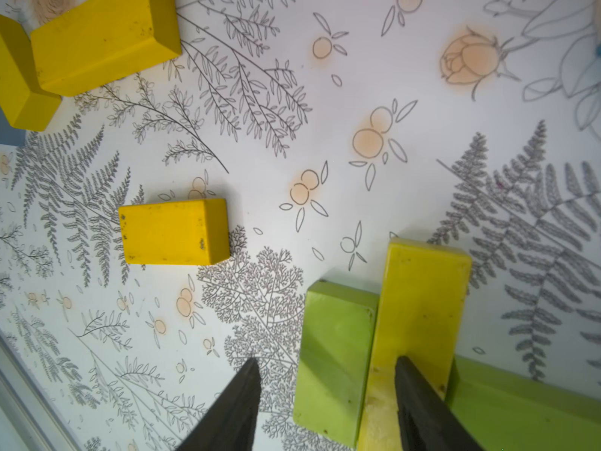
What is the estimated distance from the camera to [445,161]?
93 mm

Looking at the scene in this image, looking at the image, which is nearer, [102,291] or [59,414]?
[102,291]

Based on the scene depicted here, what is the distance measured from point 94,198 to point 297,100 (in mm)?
148

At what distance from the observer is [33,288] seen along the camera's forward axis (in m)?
0.213

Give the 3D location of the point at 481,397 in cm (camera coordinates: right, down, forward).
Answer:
(6.5, 5.7, 8.4)

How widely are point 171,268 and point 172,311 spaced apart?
0.081 ft

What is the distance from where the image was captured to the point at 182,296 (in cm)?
15.4

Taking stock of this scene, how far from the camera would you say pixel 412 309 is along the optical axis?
9.0cm

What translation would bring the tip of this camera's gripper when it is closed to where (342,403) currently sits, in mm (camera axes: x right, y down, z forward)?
(9, 20, 13)

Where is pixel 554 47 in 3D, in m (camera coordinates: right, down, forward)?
(0.085, -0.056, 0.077)

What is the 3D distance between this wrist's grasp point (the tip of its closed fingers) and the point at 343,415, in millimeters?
30

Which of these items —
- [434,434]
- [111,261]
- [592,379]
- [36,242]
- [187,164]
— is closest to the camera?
[434,434]

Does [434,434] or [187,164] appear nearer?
[434,434]

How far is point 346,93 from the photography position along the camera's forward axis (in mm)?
105

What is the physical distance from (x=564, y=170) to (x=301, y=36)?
11.1cm

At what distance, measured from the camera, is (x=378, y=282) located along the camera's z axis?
0.356 feet

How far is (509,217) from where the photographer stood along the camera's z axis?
0.281 feet

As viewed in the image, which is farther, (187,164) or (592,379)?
(187,164)

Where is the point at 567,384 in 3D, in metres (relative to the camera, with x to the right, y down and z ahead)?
(0.098, 0.055, 0.083)

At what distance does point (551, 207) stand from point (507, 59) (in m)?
0.051

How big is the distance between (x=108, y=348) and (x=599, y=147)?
0.274m

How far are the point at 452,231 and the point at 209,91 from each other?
5.07 inches

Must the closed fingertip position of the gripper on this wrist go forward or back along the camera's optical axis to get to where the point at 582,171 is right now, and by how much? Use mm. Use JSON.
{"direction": "back", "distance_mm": 18}

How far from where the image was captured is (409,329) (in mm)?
92

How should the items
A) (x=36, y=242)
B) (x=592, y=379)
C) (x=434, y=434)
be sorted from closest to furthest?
(x=434, y=434)
(x=592, y=379)
(x=36, y=242)

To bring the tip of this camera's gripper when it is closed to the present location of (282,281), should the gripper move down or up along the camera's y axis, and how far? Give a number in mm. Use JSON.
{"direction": "up", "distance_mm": 25}

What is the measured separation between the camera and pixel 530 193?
8.2 cm
